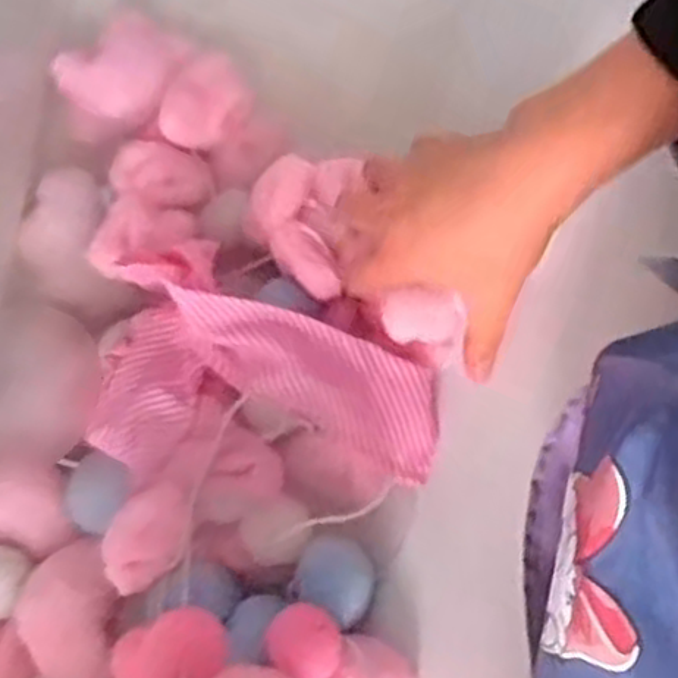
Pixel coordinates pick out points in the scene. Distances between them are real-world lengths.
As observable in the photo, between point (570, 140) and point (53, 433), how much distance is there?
1.086ft

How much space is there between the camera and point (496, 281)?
1.479 feet

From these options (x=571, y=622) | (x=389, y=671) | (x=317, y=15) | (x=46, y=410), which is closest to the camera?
(x=571, y=622)

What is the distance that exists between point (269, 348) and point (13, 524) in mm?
164

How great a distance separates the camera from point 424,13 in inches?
24.82

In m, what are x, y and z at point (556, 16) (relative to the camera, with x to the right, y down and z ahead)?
(0.138, -0.203, 0.629)

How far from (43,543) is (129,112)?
251 mm

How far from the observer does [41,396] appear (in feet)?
1.856

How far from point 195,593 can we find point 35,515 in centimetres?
10.3

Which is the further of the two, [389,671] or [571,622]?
[389,671]

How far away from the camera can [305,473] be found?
532 millimetres

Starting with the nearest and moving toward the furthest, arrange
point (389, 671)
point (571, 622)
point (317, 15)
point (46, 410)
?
1. point (571, 622)
2. point (389, 671)
3. point (46, 410)
4. point (317, 15)

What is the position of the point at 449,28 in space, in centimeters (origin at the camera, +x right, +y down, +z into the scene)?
(7.0, -19.6, 63.3)

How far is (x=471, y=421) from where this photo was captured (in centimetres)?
52.1

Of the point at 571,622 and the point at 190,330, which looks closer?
the point at 571,622

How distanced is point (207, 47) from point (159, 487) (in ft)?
0.892

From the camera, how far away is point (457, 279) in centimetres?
46.2

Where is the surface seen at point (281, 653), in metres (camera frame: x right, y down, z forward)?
(-0.028, 0.150, 0.467)

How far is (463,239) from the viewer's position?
1.460 feet

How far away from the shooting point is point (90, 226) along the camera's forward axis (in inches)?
22.73

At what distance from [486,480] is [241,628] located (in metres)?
0.146

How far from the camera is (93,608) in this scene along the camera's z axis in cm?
50.4

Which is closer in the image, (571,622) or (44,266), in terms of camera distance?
(571,622)
